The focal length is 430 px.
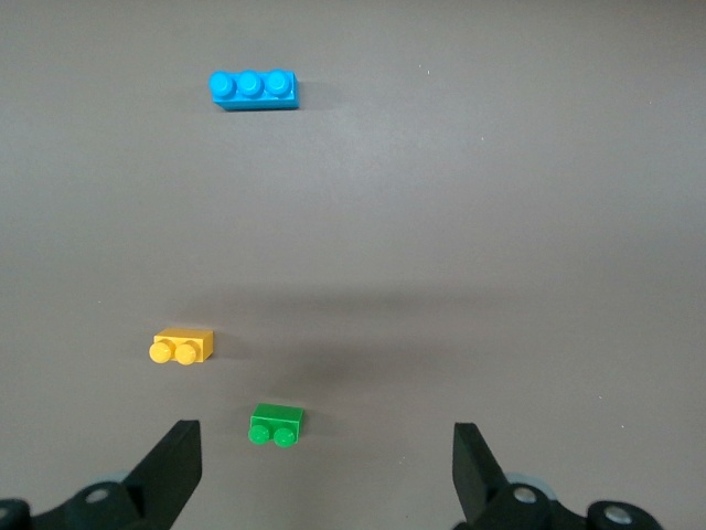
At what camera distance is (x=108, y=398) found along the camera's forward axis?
0.585 m

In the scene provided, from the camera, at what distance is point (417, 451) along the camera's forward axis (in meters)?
0.589

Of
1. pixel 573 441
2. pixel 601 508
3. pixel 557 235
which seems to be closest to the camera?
pixel 601 508

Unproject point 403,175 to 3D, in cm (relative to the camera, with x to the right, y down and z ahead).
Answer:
(5.9, -11.9, 53.6)

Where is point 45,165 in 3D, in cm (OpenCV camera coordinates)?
(-39.6, -13.3, 53.9)

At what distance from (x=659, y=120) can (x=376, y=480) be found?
1.953ft

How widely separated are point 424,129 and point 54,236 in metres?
0.496

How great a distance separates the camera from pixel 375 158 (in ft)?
1.751

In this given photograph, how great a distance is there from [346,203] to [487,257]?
0.632 ft

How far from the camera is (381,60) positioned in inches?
20.35

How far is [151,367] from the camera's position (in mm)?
578

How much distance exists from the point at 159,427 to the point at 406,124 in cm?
52.6

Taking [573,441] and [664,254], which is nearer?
[664,254]

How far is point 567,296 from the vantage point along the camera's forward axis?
555 millimetres

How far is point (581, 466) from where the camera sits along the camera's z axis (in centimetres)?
58.9

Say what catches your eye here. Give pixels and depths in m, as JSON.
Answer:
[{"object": "yellow block", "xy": [183, 348], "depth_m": 0.523}, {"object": "green brick", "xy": [276, 423], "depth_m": 0.543}]

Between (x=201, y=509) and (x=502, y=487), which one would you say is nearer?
(x=502, y=487)

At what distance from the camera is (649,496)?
594 millimetres
